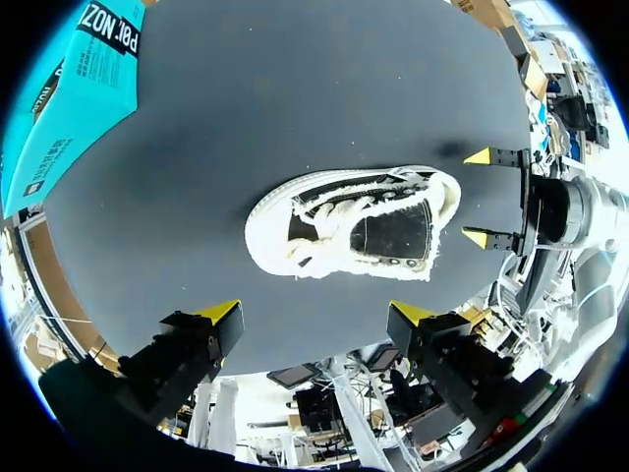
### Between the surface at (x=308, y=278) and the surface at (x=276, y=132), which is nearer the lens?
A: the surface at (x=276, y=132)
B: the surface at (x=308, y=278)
A

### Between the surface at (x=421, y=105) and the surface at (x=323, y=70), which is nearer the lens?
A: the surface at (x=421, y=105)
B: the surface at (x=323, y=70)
B

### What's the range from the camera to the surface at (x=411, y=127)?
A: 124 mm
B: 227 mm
B

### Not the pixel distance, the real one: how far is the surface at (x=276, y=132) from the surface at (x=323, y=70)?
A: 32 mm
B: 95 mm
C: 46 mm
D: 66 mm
B

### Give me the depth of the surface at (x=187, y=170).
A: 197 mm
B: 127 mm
A

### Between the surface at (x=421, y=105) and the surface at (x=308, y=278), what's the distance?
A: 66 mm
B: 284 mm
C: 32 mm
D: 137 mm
B

